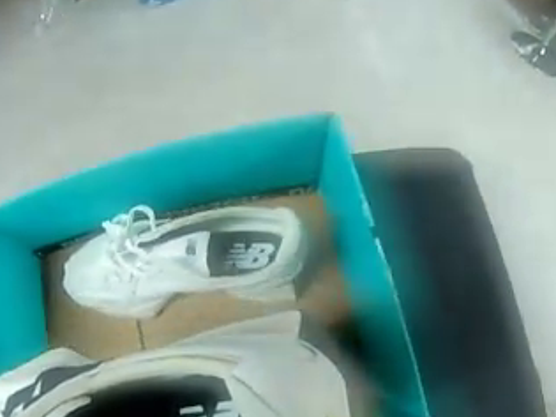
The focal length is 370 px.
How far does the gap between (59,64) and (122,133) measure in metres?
0.790

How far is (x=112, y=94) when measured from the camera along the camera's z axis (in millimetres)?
1563

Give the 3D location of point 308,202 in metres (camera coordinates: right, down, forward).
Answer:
(0.036, -0.008, 0.459)

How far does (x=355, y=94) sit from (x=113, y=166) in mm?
1330

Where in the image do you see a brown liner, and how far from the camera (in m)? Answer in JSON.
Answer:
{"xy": [184, 320], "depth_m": 0.413}

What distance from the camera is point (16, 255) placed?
0.382m

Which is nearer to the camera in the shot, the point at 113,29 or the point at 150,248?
the point at 150,248

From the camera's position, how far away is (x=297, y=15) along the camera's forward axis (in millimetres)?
1719

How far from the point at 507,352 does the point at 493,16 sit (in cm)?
221.2

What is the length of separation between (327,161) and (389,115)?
1179 millimetres

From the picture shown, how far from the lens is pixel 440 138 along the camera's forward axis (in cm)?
140.8

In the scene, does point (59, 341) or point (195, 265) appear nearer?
point (195, 265)

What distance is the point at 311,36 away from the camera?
1647mm

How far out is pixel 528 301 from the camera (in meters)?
1.141

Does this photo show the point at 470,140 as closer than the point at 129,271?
No

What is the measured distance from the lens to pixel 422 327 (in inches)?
16.01

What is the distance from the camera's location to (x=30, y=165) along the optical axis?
4.761 feet

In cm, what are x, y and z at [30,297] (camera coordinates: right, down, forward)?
(-31.5, 9.3, 38.7)
